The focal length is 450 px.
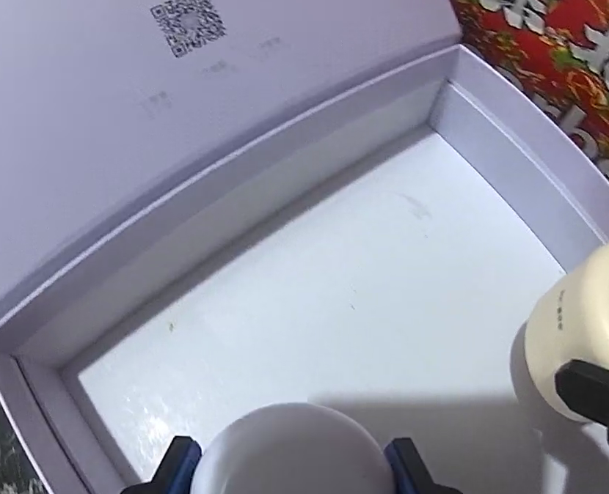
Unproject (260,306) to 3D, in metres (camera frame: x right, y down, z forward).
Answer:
(-0.018, 0.024, 0.178)

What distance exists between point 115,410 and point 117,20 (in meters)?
0.139

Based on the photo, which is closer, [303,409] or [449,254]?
[303,409]

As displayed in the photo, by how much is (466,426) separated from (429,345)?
0.036m

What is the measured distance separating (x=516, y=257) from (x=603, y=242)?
44 millimetres

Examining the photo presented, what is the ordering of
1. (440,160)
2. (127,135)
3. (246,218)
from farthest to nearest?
(440,160) > (246,218) > (127,135)

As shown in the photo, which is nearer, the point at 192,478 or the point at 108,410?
the point at 192,478

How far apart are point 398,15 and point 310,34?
0.042 m

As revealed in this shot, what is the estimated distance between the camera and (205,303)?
0.580 ft

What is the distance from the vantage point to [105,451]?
0.484 feet

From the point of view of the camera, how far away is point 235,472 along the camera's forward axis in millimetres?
86

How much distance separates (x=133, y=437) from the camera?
0.152 m

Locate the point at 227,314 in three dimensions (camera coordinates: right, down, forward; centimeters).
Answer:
(-3.0, 2.6, 17.5)

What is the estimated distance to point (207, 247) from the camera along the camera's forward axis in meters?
0.176

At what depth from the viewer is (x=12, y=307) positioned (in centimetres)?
11.6

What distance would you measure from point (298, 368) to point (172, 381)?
4.9cm

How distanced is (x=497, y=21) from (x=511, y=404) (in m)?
0.178

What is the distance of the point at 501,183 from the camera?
205 mm

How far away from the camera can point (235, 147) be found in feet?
0.466

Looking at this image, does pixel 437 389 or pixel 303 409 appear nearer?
pixel 303 409

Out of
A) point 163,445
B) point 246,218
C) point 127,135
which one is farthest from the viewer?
point 246,218

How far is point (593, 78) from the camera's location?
0.553 ft

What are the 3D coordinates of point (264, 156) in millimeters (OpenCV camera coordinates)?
(-14, -32, 154)
